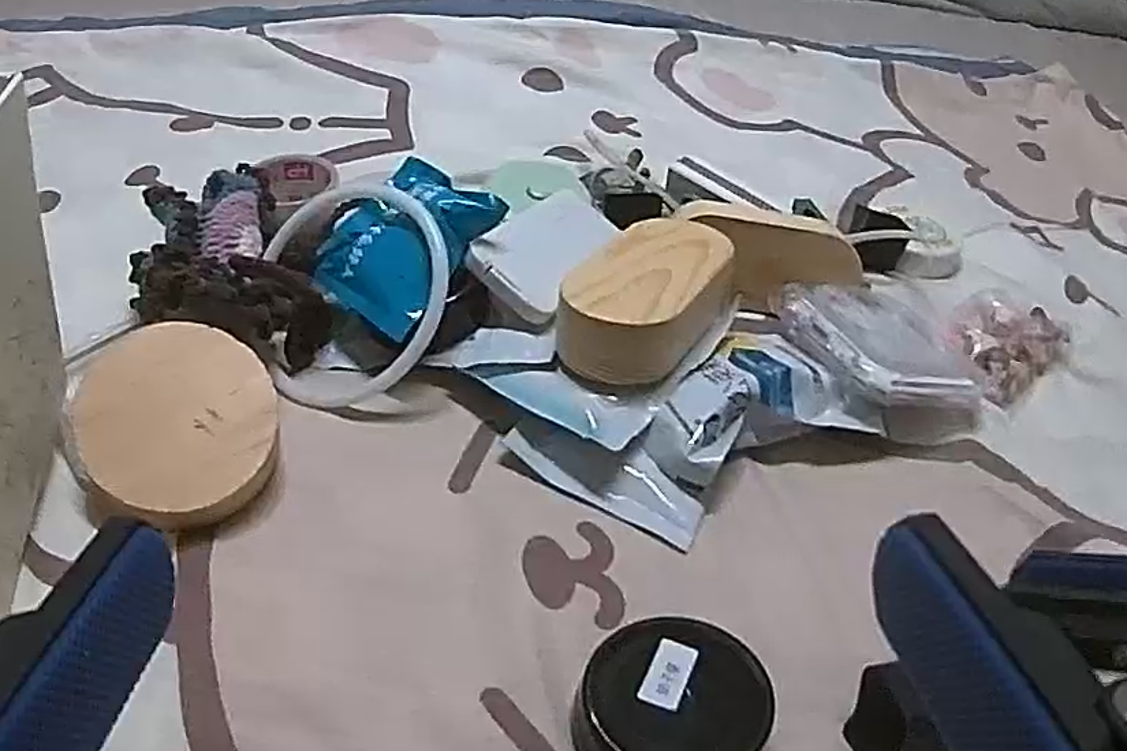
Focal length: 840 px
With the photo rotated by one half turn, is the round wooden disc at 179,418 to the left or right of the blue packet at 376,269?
Right
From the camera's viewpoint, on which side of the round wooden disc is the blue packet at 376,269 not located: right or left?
Left
